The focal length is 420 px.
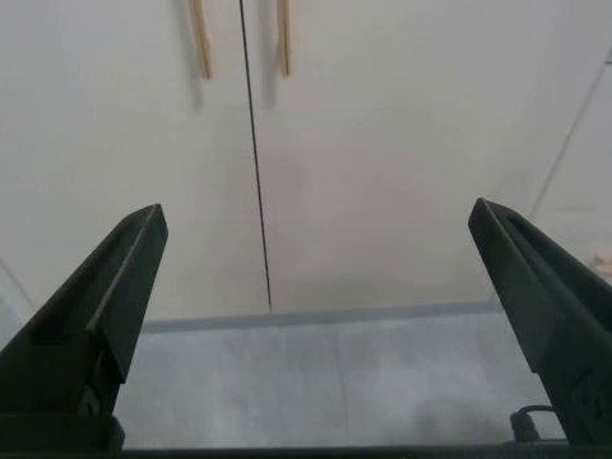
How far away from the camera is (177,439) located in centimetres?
74.7

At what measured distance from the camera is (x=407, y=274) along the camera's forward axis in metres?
0.738

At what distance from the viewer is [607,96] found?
523 mm

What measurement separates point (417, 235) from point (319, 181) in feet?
0.660

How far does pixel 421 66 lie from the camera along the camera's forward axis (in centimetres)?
47.2

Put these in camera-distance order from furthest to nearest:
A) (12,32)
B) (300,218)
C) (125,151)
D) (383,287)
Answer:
(383,287), (300,218), (125,151), (12,32)

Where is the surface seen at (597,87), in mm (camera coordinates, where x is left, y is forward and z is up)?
(-358, 513, 175)

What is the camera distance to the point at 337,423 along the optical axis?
0.771m

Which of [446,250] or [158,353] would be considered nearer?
[446,250]

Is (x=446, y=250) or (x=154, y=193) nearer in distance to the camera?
(x=154, y=193)

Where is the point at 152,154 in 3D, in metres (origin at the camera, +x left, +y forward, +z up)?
(0.194, 0.517, 0.095)

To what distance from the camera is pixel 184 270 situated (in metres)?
0.674

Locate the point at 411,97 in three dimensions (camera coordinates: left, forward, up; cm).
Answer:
(-12.6, 49.6, 15.7)

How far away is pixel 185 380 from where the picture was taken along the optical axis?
828mm

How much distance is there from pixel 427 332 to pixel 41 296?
0.762 meters

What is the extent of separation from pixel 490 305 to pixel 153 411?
2.430 ft

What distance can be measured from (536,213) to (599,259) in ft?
0.681

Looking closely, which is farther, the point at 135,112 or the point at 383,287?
the point at 383,287

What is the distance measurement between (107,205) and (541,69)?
1.900 ft

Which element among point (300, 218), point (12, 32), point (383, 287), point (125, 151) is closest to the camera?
point (12, 32)

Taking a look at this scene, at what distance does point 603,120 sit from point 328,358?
2.046 feet

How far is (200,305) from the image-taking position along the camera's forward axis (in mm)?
745

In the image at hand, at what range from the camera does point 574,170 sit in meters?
0.603
